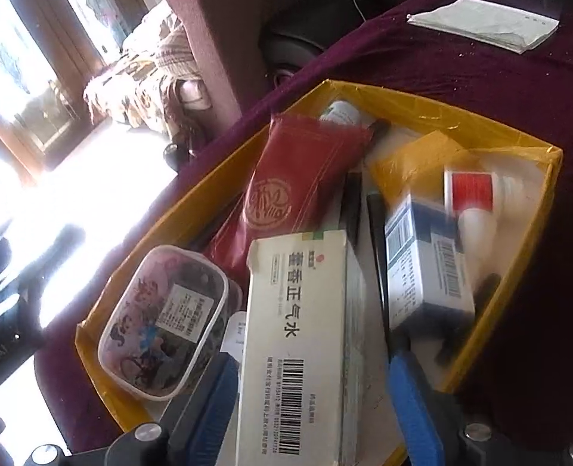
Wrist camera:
Question: Give a pixel on a white rectangular medicine carton, and its distance along the optical axis in centimeters.
Answer: (x=297, y=349), 12.1 cm

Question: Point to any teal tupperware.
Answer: not in view

